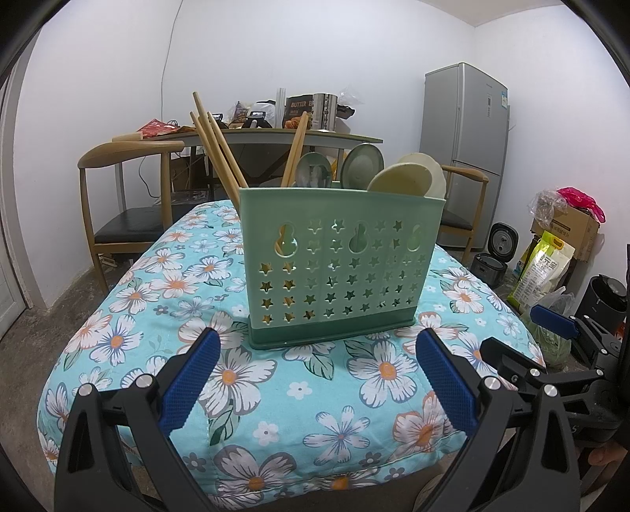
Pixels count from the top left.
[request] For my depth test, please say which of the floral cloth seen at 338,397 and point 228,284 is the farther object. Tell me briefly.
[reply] Point 228,284 is the more distant one.
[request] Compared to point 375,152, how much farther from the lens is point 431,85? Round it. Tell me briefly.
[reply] It's 1.36 meters deeper.
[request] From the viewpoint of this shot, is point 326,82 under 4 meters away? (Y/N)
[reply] Y.
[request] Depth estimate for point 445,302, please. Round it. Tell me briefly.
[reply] Somewhere near 0.28 meters.
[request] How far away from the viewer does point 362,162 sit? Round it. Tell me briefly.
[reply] 0.21 meters from the camera.
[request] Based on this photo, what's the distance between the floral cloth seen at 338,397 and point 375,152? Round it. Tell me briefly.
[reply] Best guess: 0.22 meters.
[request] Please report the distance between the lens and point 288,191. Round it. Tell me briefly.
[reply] Point 288,191 sits about 0.16 meters away.
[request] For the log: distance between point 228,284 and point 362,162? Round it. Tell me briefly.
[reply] Best guess: 0.21 meters.
